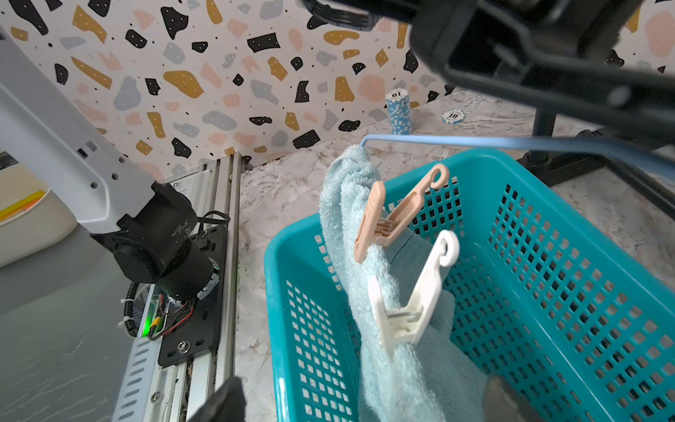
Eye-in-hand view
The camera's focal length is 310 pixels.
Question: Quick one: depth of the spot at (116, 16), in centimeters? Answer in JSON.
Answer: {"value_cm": 52.3}

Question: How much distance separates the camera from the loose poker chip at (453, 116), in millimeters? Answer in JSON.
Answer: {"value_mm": 555}

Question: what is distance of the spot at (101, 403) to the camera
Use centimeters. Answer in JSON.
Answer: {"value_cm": 37.3}

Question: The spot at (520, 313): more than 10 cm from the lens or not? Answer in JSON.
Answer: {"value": true}

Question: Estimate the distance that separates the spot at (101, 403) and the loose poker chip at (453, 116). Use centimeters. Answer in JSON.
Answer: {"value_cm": 63.0}

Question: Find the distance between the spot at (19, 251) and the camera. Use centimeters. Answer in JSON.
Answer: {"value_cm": 60.9}

